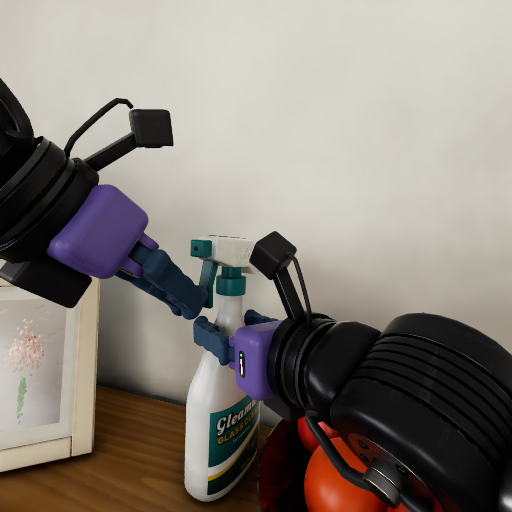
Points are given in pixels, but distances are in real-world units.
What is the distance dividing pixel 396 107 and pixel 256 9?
0.228 m

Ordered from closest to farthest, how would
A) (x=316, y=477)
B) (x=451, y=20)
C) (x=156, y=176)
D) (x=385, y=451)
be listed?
1. (x=385, y=451)
2. (x=316, y=477)
3. (x=451, y=20)
4. (x=156, y=176)

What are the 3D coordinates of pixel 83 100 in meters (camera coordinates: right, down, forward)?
(-0.283, -0.255, 0.470)

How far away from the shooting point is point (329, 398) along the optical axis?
0.152 metres

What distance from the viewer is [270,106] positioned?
1.267ft

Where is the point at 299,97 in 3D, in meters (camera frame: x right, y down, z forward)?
(0.057, -0.207, 0.375)

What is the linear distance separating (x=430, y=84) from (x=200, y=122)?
0.295m

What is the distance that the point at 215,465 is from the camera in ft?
0.936

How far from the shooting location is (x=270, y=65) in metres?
0.382

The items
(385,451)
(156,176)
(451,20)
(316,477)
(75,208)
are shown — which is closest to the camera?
(385,451)

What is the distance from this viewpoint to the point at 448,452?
102 mm

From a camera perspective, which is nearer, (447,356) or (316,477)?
(447,356)

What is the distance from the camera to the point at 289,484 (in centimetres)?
25.6

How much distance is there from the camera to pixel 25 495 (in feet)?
0.952

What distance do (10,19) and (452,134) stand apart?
0.728 meters

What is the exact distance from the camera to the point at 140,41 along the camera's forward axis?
0.432 metres

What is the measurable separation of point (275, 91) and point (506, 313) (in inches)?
15.43

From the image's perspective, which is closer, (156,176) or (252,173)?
(252,173)

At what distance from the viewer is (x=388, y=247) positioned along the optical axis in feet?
1.180

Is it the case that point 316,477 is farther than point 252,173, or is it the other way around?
point 252,173

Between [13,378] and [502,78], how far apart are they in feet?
2.122

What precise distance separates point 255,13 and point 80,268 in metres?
0.412

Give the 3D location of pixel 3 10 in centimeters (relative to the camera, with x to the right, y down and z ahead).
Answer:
(-44.2, -43.0, 50.1)
